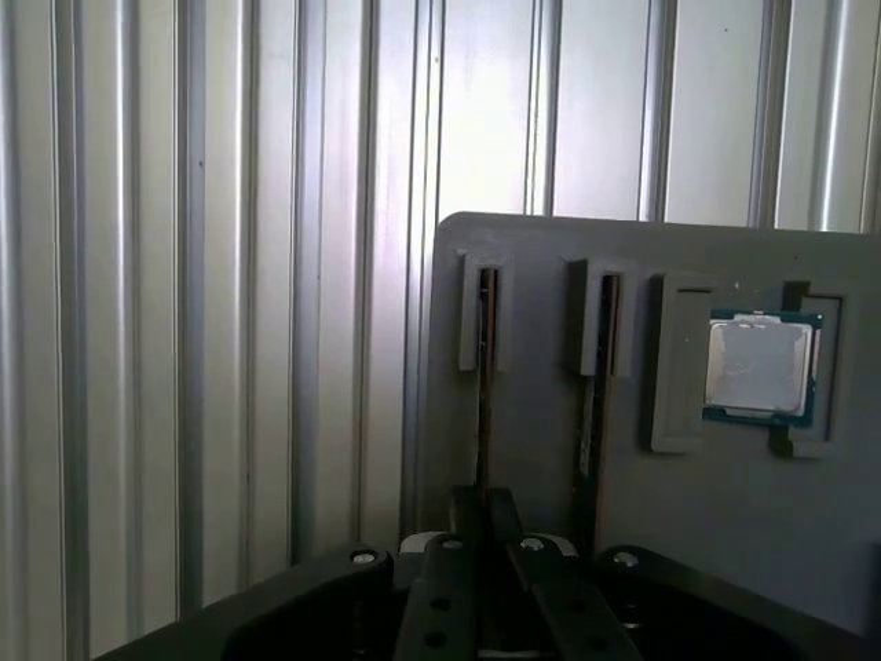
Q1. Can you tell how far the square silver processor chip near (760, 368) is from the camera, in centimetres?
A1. 17.4 centimetres

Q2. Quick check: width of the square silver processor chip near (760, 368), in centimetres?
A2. 3.2 centimetres

